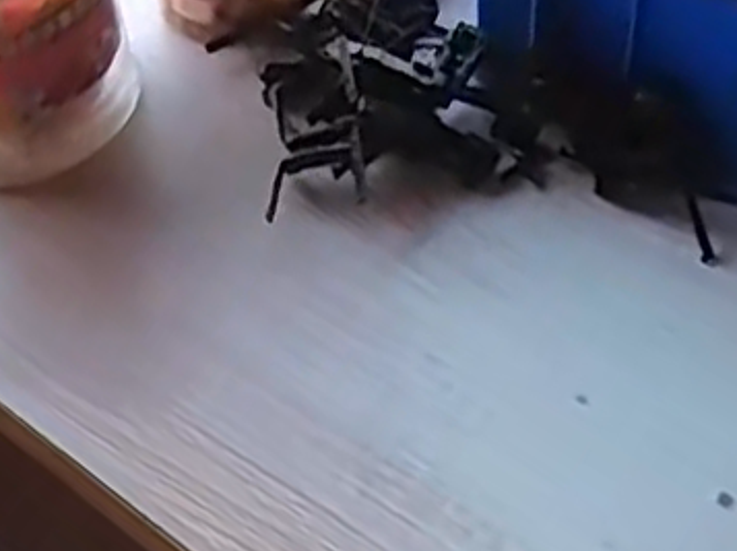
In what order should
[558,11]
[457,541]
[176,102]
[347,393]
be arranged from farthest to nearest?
[176,102] → [558,11] → [347,393] → [457,541]

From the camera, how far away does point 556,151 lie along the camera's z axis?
575 millimetres

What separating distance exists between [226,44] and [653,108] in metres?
0.229

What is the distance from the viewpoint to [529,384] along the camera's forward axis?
19.31 inches

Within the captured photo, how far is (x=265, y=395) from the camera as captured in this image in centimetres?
49.4

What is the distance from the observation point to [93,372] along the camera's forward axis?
506 mm

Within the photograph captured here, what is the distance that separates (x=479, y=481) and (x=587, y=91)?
0.200 metres

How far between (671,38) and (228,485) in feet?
0.868

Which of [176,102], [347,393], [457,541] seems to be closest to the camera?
[457,541]

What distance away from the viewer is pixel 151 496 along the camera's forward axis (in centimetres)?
46.0

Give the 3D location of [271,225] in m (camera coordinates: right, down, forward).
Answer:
(-0.044, -0.023, 0.538)

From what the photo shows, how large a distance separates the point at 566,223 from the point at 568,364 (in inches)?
3.15

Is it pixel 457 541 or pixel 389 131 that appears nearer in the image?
pixel 457 541

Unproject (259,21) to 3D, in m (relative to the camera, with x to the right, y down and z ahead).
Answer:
(-0.059, -0.138, 0.631)

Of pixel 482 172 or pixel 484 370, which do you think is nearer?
pixel 484 370

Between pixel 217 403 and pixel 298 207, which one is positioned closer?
pixel 217 403

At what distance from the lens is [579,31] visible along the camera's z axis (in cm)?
54.4

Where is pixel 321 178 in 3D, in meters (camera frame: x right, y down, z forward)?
(-0.023, -0.046, 0.557)

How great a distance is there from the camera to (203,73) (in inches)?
24.43

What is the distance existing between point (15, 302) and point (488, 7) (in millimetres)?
266

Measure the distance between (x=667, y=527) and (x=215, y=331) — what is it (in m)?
0.202

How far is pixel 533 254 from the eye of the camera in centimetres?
53.4

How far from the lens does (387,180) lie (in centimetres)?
56.1
